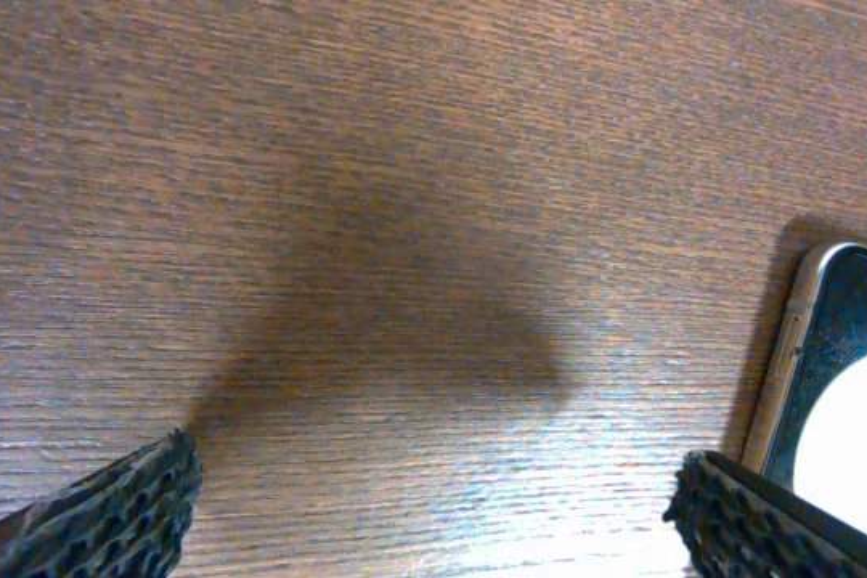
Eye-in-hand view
how far left-right is the phone relative to the hand
Use metres. Tell me briefly.
Answer: My estimate is 0.104 m right.
How far does the hand need to go straight ahead to be even with the phone, in metres? Tell me briefly.
Answer: 0.031 m forward.
